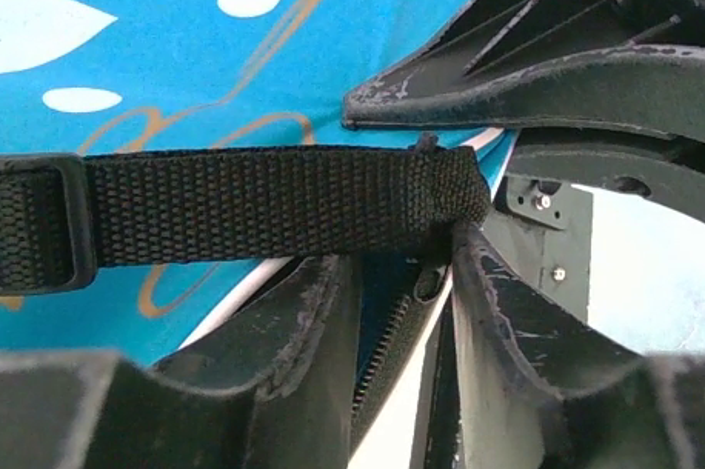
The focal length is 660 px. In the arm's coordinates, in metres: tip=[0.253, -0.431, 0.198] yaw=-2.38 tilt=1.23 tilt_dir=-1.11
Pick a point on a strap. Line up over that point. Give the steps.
Strap: at (13, 222)
Going straight down, the gripper lands at: (136, 273)
Gap right in the picture ≈ -0.076 m
Gap up in the picture ≈ -0.003 m
Picture right, in the arm's axes = (cos(yaw), sin(yaw)) = (cos(-2.38), sin(-2.38)) = (-0.724, -0.690)
Picture up, in the arm's axes = (-sin(yaw), cos(yaw)) = (0.690, -0.724)
Move = gap right * picture right + gap up * picture up = -0.076 * (-0.724, -0.690) + (-0.003) * (0.690, -0.724) = (0.053, 0.055) m
Target = tip + move = (0.253, -0.431) + (0.053, 0.055) = (0.306, -0.376) m
Distance to move = sqrt(0.053^2 + 0.055^2) = 0.076 m
Lined up before the move (within 0.02 m)? 0.076 >= 0.02, so no
